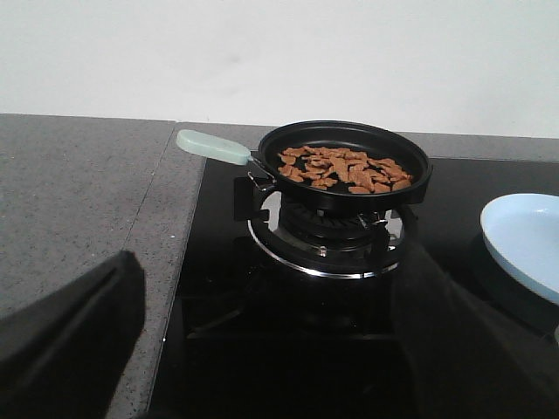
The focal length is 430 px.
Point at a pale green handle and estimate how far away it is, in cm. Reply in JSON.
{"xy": [203, 144], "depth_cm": 35.3}
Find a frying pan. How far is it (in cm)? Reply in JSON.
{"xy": [381, 143], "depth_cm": 46.8}
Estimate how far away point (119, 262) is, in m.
0.097
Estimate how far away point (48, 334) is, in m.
0.071
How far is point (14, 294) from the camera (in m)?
0.355
